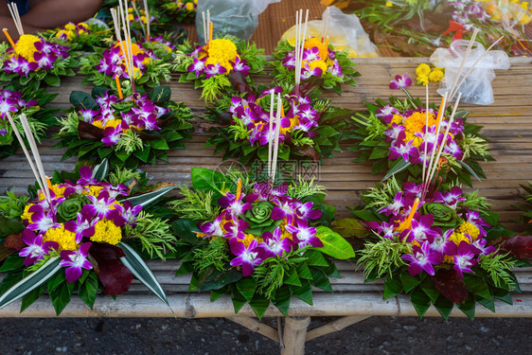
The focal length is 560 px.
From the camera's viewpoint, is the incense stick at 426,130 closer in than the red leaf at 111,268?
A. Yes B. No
B

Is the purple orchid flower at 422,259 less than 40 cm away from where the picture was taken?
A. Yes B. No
B

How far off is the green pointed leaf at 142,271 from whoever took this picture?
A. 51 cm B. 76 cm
B

